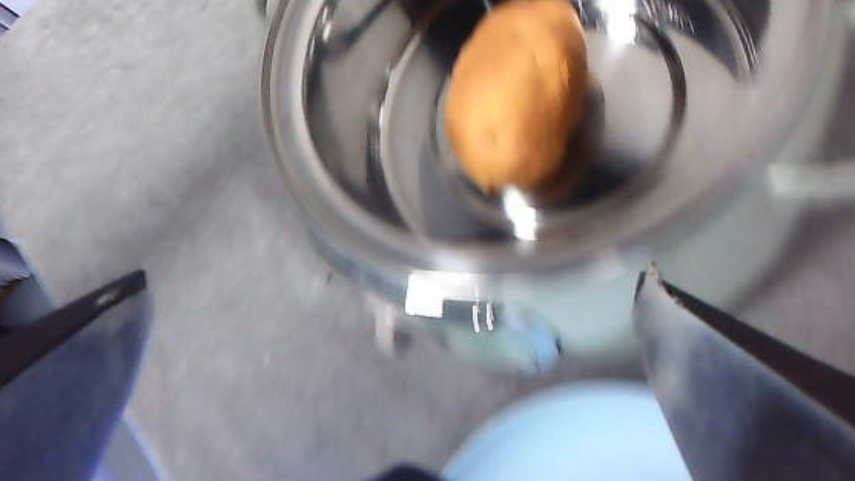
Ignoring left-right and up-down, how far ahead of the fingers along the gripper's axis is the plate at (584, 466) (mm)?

131

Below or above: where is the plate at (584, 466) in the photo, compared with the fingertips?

below

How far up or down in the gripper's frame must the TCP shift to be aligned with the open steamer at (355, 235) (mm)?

56 down

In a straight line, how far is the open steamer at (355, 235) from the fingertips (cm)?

14.2

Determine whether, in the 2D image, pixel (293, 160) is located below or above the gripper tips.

above

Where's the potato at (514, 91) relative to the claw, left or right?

right

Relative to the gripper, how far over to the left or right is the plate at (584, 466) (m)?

0.087 to the right

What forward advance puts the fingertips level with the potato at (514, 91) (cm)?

17.8

